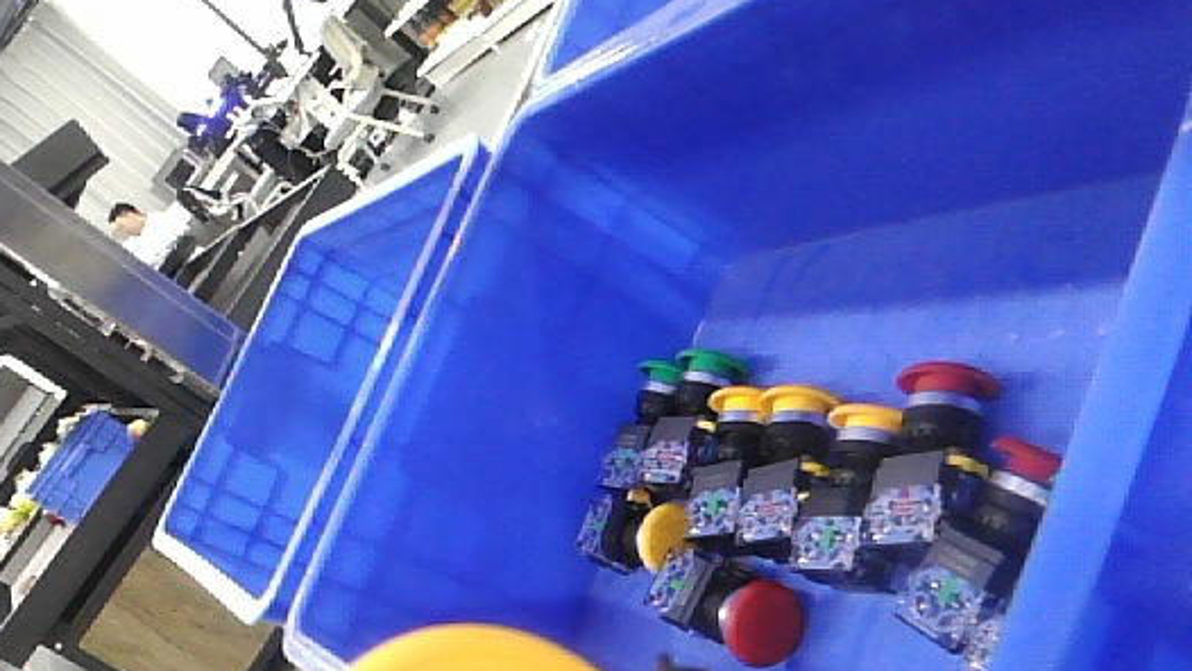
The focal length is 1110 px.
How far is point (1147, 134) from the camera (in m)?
0.42
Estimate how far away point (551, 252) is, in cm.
62.6
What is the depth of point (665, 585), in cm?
53.4
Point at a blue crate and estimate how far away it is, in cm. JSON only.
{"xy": [257, 490], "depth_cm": 103.8}
